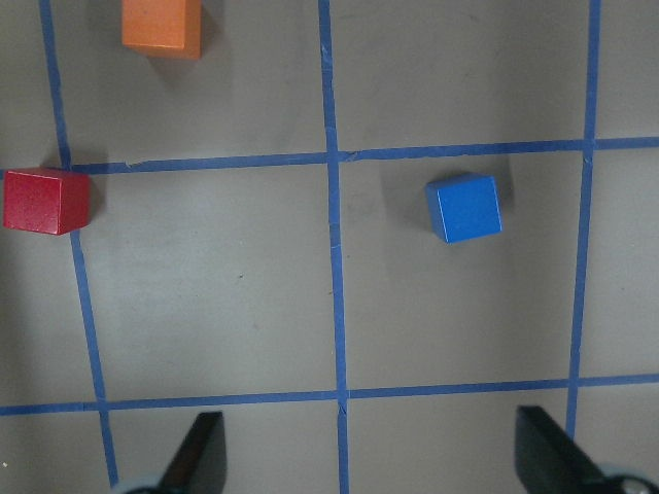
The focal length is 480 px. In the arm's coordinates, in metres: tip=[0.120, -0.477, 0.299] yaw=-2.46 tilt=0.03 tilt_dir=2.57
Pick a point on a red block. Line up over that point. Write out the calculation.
Red block: pixel (46, 201)
Going straight down, the gripper lands at: (342, 263)
Gap right in the picture: about -0.248 m
Gap up in the picture: about 0.069 m
Picture right, in the arm's axes = (cos(yaw), sin(yaw)) = (cos(-2.46), sin(-2.46)) = (-0.777, -0.630)
Picture up, in the arm's axes = (-sin(yaw), cos(yaw)) = (0.630, -0.777)
Move = gap right * picture right + gap up * picture up = -0.248 * (-0.777, -0.630) + 0.069 * (0.630, -0.777) = (0.236, 0.103) m
Target = tip + move = (0.120, -0.477) + (0.236, 0.103) = (0.356, -0.374) m
Length of the move = sqrt(0.236^2 + 0.103^2) = 0.257 m
Lined up already (within 0.02 m)? 0.257 >= 0.02, so no
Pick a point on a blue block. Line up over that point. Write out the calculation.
Blue block: pixel (463, 203)
Going straight down, the gripper lands at: (342, 263)
Gap right in the picture: about 0.103 m
Gap up in the picture: about 0.058 m
Picture right, in the arm's axes = (cos(yaw), sin(yaw)) = (cos(-2.46), sin(-2.46)) = (-0.777, -0.630)
Picture up, in the arm's axes = (-sin(yaw), cos(yaw)) = (0.630, -0.777)
Move = gap right * picture right + gap up * picture up = 0.103 * (-0.777, -0.630) + 0.058 * (0.630, -0.777) = (-0.043, -0.110) m
Target = tip + move = (0.120, -0.477) + (-0.043, -0.110) = (0.077, -0.587) m
Length of the move = sqrt((-0.043)^2 + (-0.110)^2) = 0.118 m
Lined up already (within 0.02 m)? 0.118 >= 0.02, so no
